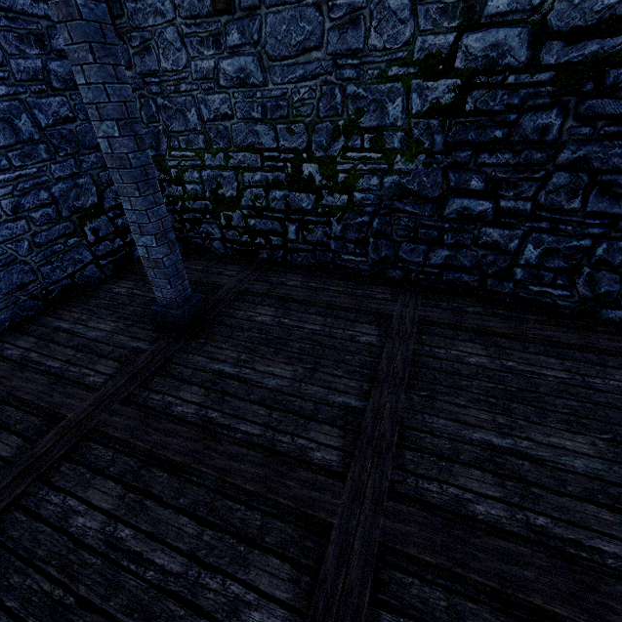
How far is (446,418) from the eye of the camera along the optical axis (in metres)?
3.20

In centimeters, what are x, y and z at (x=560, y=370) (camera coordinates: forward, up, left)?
(366, -70, -292)

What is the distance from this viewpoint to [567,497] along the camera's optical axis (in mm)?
2521

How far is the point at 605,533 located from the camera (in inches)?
91.2

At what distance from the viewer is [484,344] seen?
4113mm

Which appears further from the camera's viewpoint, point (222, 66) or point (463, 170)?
point (222, 66)

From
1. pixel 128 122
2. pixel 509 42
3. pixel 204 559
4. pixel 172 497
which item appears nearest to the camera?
pixel 204 559

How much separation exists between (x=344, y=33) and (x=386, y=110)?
1.09 metres

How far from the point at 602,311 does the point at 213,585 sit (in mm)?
5478

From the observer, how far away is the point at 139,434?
10.4ft

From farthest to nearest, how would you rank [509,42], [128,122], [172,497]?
[509,42]
[128,122]
[172,497]

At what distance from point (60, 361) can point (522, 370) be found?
588 centimetres

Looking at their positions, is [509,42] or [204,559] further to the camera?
[509,42]

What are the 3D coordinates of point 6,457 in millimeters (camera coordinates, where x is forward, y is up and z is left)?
(3031, -1424, 2964)

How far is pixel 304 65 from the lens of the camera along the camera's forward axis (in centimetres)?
454

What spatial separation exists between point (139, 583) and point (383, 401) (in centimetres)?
249

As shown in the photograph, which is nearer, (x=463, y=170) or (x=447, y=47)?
(x=447, y=47)

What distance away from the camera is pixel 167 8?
4.77 m

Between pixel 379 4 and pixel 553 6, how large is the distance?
192 cm

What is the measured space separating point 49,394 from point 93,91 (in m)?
3.33

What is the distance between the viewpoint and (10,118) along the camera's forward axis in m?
4.53

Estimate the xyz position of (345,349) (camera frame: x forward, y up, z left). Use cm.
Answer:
(415, -51, -45)

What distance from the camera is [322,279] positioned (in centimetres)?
579
